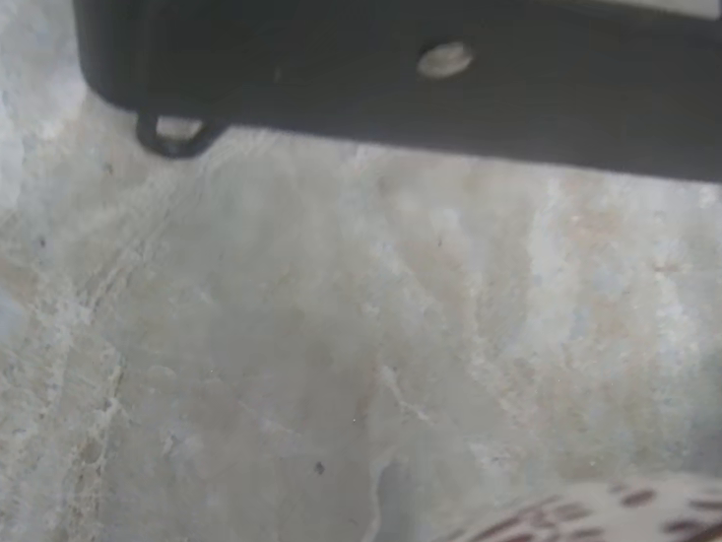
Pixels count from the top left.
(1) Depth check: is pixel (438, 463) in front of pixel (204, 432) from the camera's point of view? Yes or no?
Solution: no
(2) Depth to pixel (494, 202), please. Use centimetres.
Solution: 18.5
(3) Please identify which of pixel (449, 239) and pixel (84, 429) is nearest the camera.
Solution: pixel (84, 429)
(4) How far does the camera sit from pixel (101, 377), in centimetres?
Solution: 13.8
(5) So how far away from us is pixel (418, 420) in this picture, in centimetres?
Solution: 16.6
